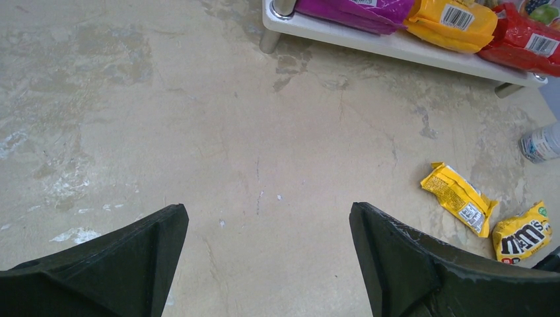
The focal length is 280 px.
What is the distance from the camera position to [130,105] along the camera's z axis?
1.004 ft

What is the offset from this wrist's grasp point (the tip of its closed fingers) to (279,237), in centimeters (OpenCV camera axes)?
(0.2, 6.0, 16.7)

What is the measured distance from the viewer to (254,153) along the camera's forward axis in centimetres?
33.7

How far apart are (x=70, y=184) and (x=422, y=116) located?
468mm

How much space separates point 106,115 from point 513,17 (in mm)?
525

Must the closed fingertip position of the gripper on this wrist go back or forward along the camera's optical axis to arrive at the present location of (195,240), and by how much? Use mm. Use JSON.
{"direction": "forward", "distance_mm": 138}

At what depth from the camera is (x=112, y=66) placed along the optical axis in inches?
12.31

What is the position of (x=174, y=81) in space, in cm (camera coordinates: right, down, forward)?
(-12.9, -9.3, 33.1)

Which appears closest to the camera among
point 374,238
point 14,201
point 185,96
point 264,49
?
point 374,238

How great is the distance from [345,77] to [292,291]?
299 millimetres

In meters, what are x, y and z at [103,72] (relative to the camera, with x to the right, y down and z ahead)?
(-0.198, -0.096, 0.307)

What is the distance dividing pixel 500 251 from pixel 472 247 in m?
0.034

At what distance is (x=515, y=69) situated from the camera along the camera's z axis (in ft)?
1.486

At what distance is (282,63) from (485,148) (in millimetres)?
370

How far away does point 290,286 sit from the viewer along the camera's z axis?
303 millimetres

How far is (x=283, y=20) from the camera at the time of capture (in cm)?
32.8

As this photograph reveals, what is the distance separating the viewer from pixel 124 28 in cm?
33.1

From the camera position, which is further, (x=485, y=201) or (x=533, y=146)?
(x=533, y=146)

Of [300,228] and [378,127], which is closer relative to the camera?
[300,228]

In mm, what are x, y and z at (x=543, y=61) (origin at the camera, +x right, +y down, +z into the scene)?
(370, -142, 400)

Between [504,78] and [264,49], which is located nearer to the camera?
[264,49]

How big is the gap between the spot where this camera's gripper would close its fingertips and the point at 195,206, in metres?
0.172

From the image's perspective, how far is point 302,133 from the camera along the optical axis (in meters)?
0.366

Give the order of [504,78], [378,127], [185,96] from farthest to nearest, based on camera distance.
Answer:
[504,78]
[378,127]
[185,96]

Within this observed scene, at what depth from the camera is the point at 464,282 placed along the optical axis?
2.32 inches

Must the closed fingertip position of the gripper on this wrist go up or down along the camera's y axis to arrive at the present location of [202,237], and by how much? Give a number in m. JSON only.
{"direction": "down", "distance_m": 0.053}

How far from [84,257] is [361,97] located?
1.310 feet
